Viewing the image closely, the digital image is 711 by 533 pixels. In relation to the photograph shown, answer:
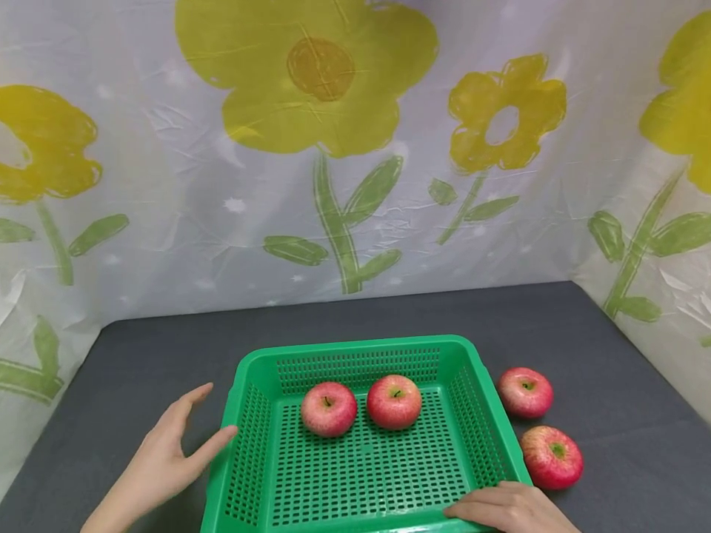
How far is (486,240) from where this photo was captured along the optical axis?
2.199 feet

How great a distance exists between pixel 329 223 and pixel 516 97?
336 mm

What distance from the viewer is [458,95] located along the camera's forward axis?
0.47 meters

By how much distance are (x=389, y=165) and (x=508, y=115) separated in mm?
184

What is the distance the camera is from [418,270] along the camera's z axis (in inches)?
27.93

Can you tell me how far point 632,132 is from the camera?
539 millimetres

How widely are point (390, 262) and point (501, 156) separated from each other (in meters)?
0.28

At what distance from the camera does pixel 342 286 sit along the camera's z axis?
0.73 m

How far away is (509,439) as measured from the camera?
16.46 inches

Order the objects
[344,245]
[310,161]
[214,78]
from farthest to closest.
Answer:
1. [344,245]
2. [310,161]
3. [214,78]

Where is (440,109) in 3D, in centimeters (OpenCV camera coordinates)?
(11.7, -24.0, 48.3)

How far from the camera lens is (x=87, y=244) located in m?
0.56

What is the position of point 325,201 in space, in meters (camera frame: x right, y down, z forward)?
(-0.044, -0.109, 0.545)

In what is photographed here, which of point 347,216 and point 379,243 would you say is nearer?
point 347,216

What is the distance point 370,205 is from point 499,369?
395mm

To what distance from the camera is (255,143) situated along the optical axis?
0.46 m

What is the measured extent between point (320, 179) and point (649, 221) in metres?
0.55

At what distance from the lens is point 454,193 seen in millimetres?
576

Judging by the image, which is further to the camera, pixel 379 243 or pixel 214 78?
pixel 379 243

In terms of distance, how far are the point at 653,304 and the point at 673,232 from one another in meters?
0.15

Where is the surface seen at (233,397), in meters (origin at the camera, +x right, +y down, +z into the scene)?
(-0.156, 0.188, 0.473)

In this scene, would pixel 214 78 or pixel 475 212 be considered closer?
pixel 214 78

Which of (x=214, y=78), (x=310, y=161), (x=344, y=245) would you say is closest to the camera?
(x=214, y=78)
